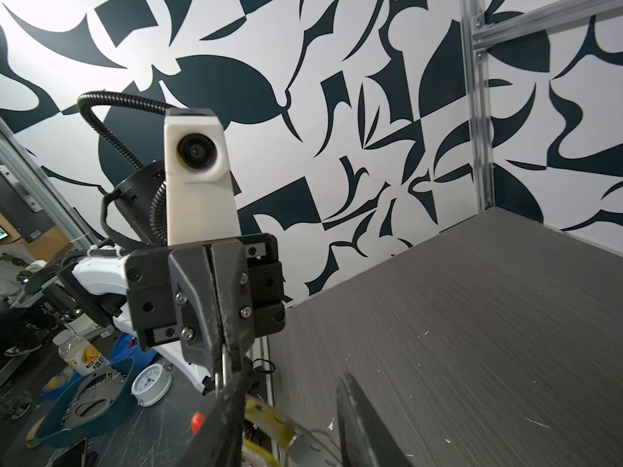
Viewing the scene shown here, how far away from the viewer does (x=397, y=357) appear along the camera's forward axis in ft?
1.689

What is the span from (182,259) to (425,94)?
2.397 ft

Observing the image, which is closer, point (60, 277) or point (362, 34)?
point (60, 277)

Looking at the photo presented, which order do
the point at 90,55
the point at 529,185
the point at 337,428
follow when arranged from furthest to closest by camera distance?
the point at 529,185 > the point at 90,55 > the point at 337,428

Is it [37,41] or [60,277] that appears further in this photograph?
[37,41]

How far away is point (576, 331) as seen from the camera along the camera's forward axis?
45.2cm

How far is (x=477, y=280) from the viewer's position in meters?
0.596

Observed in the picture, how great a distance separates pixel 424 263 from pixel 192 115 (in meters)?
0.668

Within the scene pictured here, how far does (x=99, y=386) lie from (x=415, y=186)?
102.4cm

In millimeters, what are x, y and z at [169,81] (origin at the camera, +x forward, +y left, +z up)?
(538, 305, 305)

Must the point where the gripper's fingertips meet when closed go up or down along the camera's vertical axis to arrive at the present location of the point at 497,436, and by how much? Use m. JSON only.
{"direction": "down", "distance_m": 0.210}

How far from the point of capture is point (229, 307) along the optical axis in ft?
0.398

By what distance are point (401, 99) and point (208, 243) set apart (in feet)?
2.188

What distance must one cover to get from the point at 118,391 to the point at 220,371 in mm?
792

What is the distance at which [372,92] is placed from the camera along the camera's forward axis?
65.0cm

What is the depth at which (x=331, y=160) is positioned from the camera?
2.258 feet

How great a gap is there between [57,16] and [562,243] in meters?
1.099

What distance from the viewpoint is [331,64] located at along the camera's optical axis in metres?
0.605

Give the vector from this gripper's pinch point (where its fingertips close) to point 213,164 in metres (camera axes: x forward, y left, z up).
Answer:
(0.062, 0.052, 0.091)

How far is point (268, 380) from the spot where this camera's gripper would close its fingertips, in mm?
546

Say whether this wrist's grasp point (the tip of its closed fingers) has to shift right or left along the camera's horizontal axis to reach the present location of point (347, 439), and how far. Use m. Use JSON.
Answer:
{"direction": "right", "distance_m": 0.019}

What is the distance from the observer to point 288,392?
0.531m

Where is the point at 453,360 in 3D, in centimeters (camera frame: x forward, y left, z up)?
(47.7, -24.7, -20.9)

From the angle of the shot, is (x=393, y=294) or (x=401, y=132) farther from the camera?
(x=401, y=132)

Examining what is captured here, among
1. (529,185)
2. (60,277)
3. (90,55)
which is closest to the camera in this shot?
(60,277)

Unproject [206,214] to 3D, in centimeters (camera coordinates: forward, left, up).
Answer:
(16.5, 6.9, 1.2)

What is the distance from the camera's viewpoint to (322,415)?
1.556ft
